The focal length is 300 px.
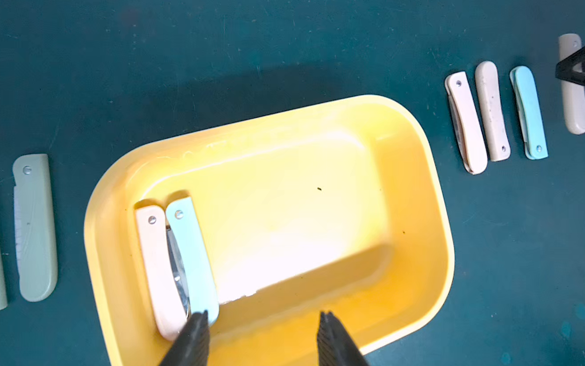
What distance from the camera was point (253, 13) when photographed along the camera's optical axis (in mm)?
257

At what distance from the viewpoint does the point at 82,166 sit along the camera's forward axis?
0.216 metres

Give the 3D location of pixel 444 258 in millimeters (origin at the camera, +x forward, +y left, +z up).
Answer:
(236, -112, -52)

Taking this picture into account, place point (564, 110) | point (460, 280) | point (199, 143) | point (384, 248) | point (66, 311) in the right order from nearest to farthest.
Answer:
point (199, 143) < point (66, 311) < point (384, 248) < point (460, 280) < point (564, 110)

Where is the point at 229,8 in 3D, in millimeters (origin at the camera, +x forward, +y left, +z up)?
(251, 56, 143)

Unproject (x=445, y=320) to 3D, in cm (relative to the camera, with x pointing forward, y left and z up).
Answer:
(31.3, -14.7, -12.5)

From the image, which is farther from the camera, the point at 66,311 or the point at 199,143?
the point at 66,311

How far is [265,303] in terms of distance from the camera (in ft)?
0.831

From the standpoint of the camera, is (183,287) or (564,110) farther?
(564,110)

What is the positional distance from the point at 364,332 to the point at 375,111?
15.0cm

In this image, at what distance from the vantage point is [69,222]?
0.213 metres

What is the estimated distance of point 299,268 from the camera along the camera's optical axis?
0.264m

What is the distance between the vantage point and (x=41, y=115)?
208mm

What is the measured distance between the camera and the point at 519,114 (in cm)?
34.5

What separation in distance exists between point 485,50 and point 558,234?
0.206 m

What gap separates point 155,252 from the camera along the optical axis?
22.1 centimetres

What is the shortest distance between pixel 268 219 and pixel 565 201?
34.1 centimetres

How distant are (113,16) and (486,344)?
0.450 meters

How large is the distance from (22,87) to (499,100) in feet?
1.429

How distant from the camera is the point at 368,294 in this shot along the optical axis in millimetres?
262

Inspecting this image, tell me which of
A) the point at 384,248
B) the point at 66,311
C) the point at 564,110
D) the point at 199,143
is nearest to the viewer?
the point at 199,143

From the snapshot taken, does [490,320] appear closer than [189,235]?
No

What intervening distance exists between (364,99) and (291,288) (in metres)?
0.156
